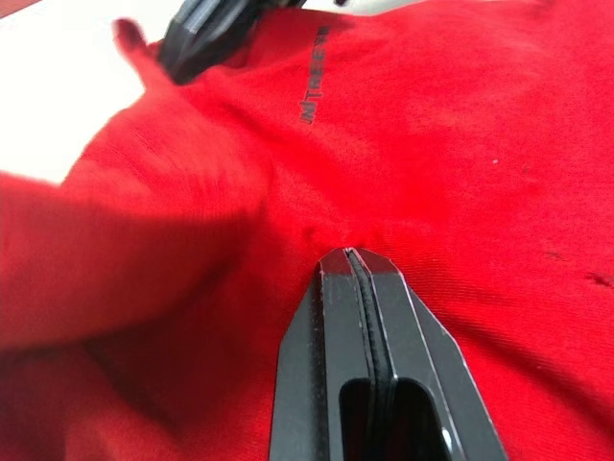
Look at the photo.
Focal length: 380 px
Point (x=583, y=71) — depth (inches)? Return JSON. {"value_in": 5.2}
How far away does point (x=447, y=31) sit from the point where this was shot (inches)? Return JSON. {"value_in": 5.9}
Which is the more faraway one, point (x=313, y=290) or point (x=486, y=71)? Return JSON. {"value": "point (x=486, y=71)"}
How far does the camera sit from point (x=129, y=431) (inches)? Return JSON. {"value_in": 3.1}
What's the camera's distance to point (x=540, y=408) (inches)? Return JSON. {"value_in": 2.9}
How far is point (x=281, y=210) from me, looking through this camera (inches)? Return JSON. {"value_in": 4.3}
